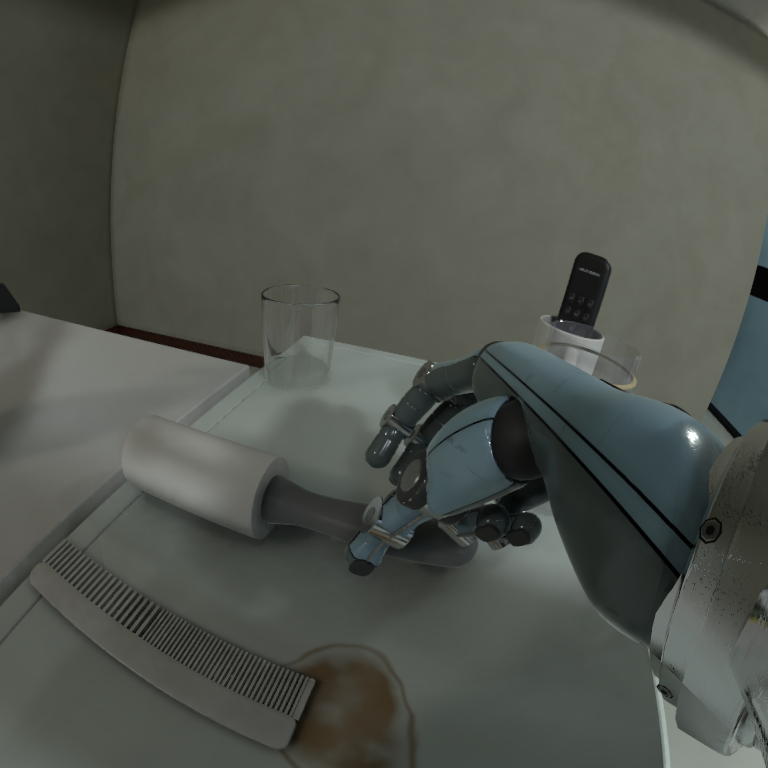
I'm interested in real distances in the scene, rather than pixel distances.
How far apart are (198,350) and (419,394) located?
2.37m

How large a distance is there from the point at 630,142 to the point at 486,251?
91.1cm

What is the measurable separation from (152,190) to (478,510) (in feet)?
8.47

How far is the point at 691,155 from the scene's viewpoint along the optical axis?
45.54 inches

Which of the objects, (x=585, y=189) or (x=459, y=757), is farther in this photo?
(x=585, y=189)

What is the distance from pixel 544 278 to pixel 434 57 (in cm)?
117.6

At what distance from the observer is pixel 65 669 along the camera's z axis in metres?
0.10

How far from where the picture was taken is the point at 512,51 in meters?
1.19

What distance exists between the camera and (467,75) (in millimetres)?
1296

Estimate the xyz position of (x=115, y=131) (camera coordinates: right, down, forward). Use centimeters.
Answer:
(-181.0, -170.2, 171.7)

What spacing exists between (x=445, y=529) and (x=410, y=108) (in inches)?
72.05

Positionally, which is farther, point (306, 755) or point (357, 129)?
point (357, 129)

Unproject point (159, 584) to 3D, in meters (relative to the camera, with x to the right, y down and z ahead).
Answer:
(-0.124, 0.111, 0.165)

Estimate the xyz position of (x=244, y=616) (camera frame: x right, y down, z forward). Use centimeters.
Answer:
(-7.2, 12.0, 16.2)

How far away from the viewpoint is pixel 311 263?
1854 mm

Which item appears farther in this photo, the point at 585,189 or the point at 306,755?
the point at 585,189

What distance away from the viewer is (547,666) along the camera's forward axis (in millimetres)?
149

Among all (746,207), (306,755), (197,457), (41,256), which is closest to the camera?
(306,755)

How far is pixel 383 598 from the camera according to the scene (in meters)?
0.19

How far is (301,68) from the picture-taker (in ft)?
4.64

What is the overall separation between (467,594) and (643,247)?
1.86 meters

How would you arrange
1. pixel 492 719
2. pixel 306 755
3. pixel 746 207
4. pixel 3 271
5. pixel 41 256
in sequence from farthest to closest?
1. pixel 41 256
2. pixel 3 271
3. pixel 746 207
4. pixel 492 719
5. pixel 306 755

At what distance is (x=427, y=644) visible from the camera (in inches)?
6.40
